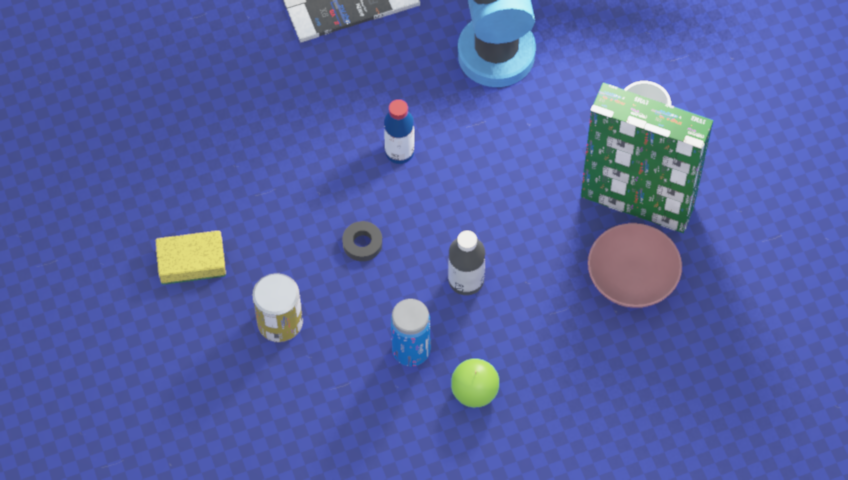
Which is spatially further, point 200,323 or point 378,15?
point 378,15

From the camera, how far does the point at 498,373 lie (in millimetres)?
3425

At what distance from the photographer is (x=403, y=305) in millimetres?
3335

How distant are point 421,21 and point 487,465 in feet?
2.80

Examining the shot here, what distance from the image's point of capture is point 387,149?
358.7 centimetres

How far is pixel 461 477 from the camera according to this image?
3.34 meters

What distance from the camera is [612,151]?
340.9 centimetres

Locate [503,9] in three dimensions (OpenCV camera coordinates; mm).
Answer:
(132, -382, 3488)

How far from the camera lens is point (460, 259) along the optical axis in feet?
11.15

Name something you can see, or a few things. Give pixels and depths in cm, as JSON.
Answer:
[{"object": "can", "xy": [277, 307], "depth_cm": 336.1}, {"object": "box", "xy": [644, 157], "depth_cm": 338.6}]

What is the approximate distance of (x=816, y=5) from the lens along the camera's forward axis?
375.9 centimetres

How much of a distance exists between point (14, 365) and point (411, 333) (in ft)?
2.17

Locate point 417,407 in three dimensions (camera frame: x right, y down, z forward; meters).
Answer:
(-0.010, 0.270, 3.398)

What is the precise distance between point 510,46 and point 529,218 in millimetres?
306

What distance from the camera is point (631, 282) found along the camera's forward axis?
11.472 feet

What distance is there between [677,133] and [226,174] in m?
0.80

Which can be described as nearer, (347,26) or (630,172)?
(630,172)
